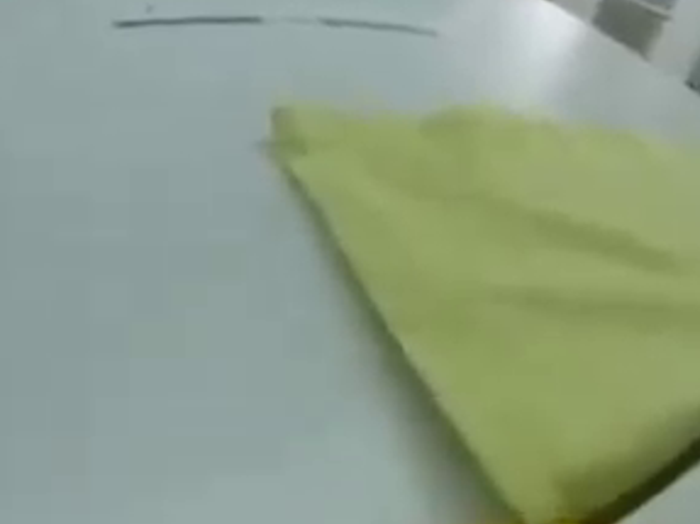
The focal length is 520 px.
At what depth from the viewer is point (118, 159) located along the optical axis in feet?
0.702

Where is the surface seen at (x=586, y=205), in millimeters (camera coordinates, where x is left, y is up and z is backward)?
(-115, 30, -237)

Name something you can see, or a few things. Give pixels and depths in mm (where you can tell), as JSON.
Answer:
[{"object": "yellow-green garment", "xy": [569, 283], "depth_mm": 185}, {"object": "white table", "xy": [6, 344]}]

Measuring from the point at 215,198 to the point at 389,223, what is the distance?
7.0 centimetres

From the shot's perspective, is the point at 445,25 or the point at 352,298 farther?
the point at 445,25

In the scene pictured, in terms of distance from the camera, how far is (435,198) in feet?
0.714

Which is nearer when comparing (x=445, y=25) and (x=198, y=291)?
(x=198, y=291)

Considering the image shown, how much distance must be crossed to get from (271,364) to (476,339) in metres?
0.063

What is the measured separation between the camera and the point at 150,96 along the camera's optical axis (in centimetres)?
26.5

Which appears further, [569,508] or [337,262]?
[337,262]

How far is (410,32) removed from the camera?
0.438 m

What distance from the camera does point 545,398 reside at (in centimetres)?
14.0

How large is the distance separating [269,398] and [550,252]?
127 millimetres

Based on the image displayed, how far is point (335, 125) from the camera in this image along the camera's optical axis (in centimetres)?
25.5

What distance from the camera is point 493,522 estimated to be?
11.3 cm

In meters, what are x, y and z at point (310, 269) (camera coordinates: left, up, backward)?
(0.013, -0.002, -0.177)

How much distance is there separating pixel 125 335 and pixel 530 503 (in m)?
0.123

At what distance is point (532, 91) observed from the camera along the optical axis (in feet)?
1.225
